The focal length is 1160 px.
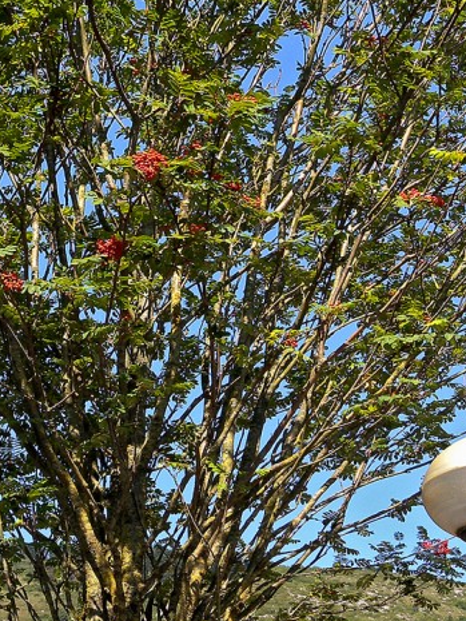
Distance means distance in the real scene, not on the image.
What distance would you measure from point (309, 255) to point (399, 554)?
2649 millimetres

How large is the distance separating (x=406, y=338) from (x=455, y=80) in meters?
1.91

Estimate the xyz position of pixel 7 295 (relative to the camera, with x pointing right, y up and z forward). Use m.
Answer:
(-1.35, 0.08, 6.91)

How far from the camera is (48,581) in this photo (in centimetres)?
819

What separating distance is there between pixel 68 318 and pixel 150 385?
0.64 meters

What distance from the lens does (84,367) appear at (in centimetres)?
747

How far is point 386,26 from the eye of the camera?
26.7ft

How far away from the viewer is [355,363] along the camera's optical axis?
26.8 ft

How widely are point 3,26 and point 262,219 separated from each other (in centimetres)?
208

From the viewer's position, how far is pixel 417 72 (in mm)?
7528

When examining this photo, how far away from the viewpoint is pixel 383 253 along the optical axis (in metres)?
8.62

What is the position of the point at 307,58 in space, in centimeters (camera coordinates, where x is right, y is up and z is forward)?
(56, 185, 848)

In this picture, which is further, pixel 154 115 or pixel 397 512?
pixel 397 512

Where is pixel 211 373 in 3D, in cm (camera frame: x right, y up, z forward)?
(-15, -42, 812)

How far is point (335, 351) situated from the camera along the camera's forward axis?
315 inches

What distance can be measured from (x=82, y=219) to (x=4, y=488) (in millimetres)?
1855

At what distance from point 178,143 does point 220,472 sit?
6.72ft

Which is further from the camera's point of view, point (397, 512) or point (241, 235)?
point (397, 512)

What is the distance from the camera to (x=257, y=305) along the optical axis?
832 cm

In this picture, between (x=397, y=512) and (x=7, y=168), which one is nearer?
(x=7, y=168)

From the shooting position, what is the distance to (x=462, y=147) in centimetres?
839
